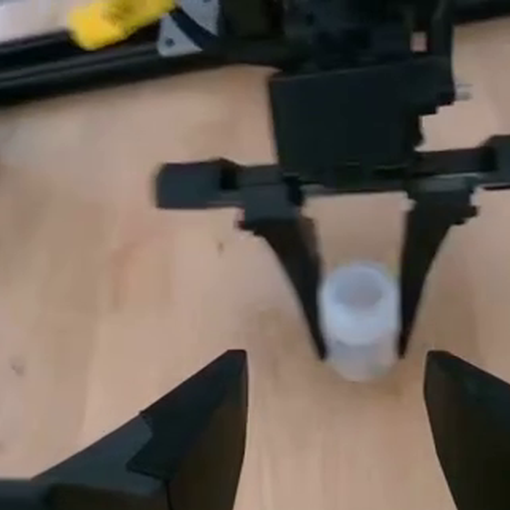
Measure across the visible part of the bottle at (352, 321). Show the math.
Actual size ≈ 3.0 cm
Opposite edges: (321, 321), (397, 321)
Size in the image = 397 − 321 = 76 px
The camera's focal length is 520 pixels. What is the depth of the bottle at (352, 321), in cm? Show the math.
Depth = focal length × actual size ÷ size in the image = 520 × 3.0 ÷ 76 = 20.5 cm
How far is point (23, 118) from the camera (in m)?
0.463
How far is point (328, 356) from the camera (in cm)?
25.9
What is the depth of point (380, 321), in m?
0.201
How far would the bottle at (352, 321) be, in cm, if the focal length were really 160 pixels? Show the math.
Depth = focal length × actual size ÷ size in the image = 160 × 3.0 ÷ 76 = 6.3 cm
